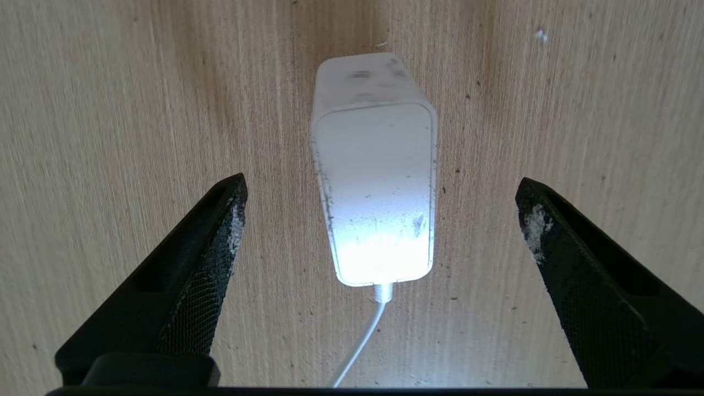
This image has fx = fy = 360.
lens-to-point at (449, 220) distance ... 14.5 cm
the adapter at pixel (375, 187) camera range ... 8.6 cm
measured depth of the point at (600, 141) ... 13.6 cm
